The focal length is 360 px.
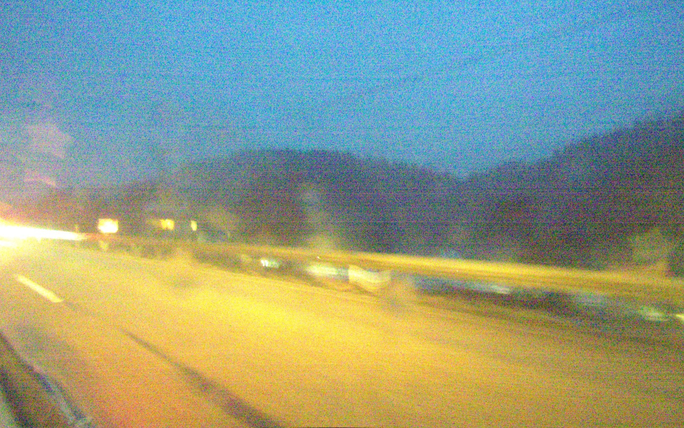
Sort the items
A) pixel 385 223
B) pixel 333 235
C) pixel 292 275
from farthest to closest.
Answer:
pixel 333 235 > pixel 385 223 > pixel 292 275

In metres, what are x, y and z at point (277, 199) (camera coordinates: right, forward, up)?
(-6.10, 36.56, 1.29)

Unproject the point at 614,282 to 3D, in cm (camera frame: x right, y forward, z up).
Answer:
(372, 476, -91)

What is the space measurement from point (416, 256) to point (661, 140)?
18757 mm

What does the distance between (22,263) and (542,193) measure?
2440 centimetres

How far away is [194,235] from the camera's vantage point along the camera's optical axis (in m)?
75.0

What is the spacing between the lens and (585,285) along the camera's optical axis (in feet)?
16.2

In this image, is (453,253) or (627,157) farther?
(627,157)

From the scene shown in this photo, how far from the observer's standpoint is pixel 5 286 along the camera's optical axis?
8.11m

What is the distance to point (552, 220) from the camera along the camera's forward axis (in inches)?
792

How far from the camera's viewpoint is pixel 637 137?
18.3m

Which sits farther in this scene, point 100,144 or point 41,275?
point 100,144

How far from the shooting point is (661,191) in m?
17.4

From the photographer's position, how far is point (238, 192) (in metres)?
35.4

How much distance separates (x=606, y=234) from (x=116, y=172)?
85.0 feet

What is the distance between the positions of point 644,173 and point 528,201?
740 cm

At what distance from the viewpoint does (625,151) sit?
18.1 meters

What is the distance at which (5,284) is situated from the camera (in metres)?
8.38

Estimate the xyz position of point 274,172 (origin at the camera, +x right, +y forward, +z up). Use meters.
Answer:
(-6.05, 34.37, 3.83)

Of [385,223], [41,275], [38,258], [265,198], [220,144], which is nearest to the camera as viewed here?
[220,144]

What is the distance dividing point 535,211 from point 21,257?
24.2 meters

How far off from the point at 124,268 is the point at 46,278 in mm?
2086
